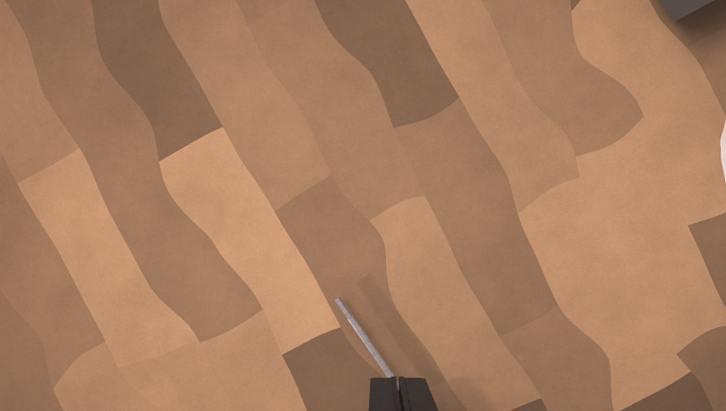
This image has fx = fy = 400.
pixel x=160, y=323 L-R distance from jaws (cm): left 10.4
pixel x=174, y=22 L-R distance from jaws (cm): left 9.5
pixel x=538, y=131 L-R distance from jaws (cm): right 6.7
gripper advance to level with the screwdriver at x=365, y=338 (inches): 2.0
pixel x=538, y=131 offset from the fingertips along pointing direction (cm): 6.0
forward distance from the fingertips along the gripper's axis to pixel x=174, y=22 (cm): 6.3
